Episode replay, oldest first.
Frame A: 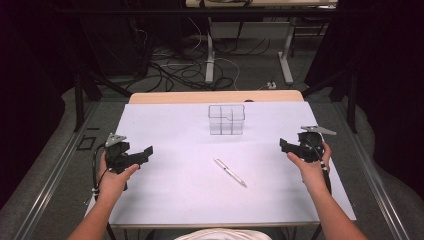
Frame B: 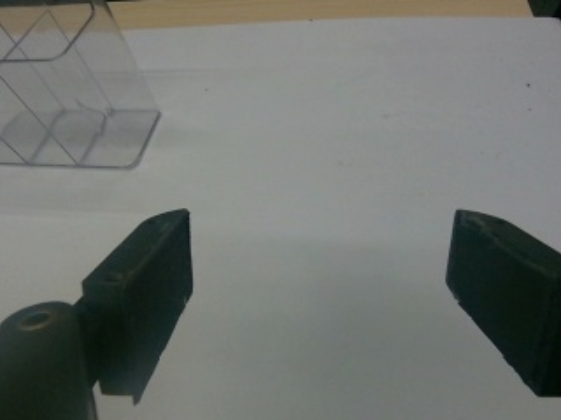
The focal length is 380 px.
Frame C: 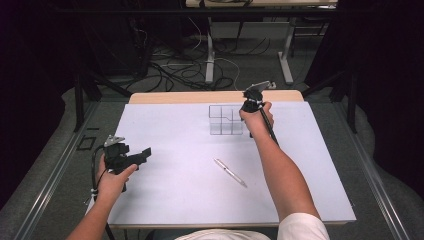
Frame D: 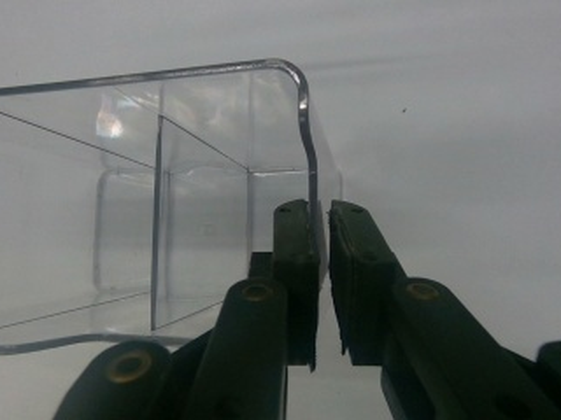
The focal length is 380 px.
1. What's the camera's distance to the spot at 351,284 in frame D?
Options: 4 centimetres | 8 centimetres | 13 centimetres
8 centimetres
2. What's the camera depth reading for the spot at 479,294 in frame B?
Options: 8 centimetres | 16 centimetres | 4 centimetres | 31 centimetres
8 centimetres
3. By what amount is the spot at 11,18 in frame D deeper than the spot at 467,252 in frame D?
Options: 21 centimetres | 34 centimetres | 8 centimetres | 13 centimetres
8 centimetres
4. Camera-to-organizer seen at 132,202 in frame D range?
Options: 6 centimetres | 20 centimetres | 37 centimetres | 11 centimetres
20 centimetres
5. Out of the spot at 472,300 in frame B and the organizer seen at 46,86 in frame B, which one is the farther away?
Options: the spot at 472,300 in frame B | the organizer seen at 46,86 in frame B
the organizer seen at 46,86 in frame B
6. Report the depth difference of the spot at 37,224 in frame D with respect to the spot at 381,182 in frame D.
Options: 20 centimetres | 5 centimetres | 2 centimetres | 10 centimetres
5 centimetres
